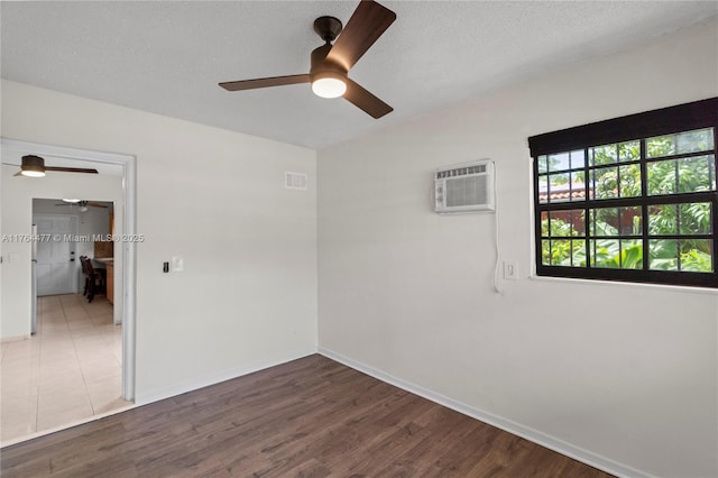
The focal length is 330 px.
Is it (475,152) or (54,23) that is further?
(475,152)

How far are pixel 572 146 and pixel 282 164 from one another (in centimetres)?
284

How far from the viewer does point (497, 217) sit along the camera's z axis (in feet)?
8.32

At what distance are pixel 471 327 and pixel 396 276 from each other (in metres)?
0.86

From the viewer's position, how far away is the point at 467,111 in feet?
8.96

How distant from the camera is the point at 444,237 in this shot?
288cm

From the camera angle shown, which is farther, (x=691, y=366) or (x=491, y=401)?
(x=491, y=401)

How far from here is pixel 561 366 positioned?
2.23 meters

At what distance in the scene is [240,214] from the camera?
11.6 ft

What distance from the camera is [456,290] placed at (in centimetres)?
280

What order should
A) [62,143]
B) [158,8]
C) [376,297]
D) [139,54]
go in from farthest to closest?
[376,297]
[62,143]
[139,54]
[158,8]

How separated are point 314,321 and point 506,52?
11.0ft

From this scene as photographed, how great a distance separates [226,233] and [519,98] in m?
2.88

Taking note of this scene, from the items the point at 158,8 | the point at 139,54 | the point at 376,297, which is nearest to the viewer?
the point at 158,8

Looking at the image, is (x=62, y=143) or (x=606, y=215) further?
(x=62, y=143)

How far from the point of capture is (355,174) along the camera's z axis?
3.70 m

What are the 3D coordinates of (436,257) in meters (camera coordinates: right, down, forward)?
(0.68, 0.16, 2.94)

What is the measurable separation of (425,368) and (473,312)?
2.43 feet

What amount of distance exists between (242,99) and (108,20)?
3.39 ft

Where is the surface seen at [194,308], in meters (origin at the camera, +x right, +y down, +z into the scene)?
(-1.57, 0.66, 3.21)

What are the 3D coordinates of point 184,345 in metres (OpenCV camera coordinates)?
(-1.64, 0.99, 3.14)

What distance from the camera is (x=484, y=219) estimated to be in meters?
2.62

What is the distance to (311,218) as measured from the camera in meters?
4.13
